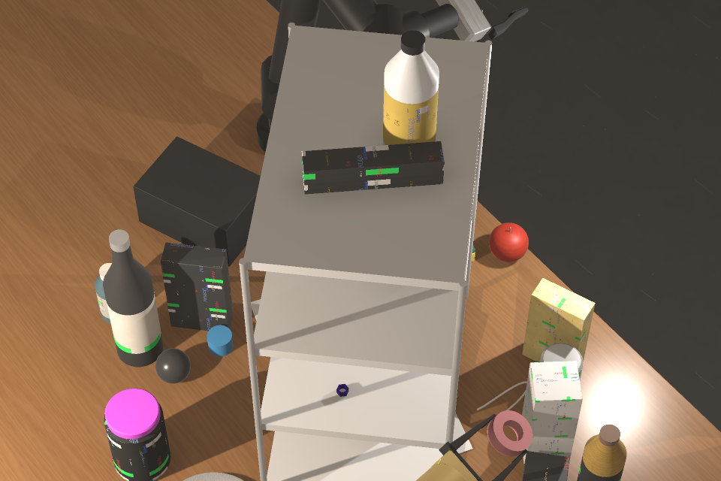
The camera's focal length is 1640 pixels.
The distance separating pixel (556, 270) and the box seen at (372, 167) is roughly 1.79 m.
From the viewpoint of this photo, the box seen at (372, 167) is 2.07 m away.
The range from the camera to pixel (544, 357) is 2.54 m.
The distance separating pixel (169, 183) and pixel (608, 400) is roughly 0.82 m.
